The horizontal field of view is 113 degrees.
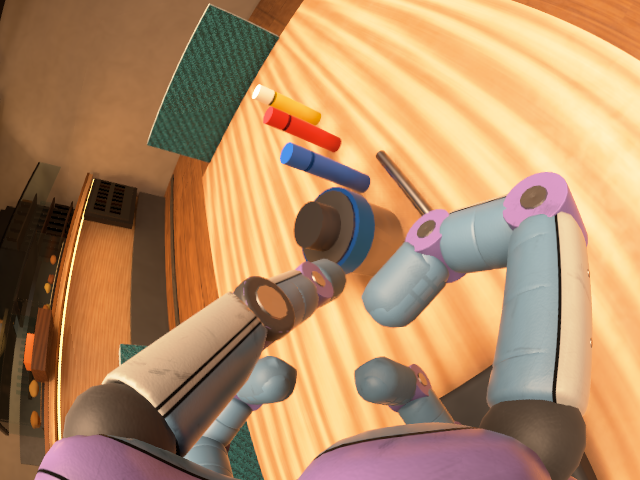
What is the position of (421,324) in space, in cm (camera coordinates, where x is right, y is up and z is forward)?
(11.4, -9.5, 34.4)

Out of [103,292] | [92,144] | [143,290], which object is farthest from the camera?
[92,144]

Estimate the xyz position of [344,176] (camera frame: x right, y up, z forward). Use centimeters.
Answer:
(3.2, 8.3, 42.0)

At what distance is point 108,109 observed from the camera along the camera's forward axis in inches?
170.74

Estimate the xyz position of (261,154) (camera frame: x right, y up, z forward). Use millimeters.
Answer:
(-141, 206, 753)

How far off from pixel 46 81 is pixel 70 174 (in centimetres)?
190.4

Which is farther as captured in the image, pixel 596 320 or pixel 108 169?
pixel 108 169

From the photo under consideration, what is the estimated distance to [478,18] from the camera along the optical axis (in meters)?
0.331

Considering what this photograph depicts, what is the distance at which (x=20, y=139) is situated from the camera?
3839mm

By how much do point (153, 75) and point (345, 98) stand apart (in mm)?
5213

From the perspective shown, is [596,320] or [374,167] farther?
[374,167]

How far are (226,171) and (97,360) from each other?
12.260 feet

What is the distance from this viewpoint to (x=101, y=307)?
3.678 m

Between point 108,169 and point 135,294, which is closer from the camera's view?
point 135,294

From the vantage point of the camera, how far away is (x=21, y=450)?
215.9 cm

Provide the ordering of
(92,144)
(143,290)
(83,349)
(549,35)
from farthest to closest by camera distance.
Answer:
(92,144) > (143,290) > (83,349) > (549,35)

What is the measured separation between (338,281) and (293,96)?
0.638 metres

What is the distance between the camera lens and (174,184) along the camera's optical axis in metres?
5.338

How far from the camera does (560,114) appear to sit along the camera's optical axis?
0.808 ft

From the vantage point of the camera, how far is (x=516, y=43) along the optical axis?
11.30 inches

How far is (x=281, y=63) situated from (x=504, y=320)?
88.9 cm

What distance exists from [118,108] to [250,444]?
560.3 centimetres

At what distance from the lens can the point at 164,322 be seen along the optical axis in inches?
160.25
